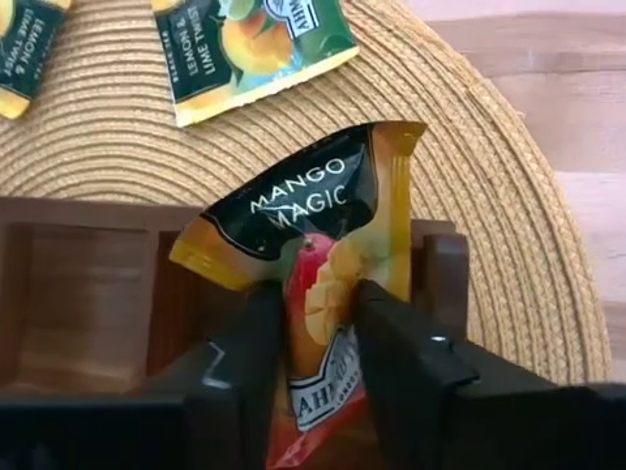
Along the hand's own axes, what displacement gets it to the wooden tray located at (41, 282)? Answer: Left: 11.0 centimetres, down: 2.4 centimetres, forward: 5.8 centimetres
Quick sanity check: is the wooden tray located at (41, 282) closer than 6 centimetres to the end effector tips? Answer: No
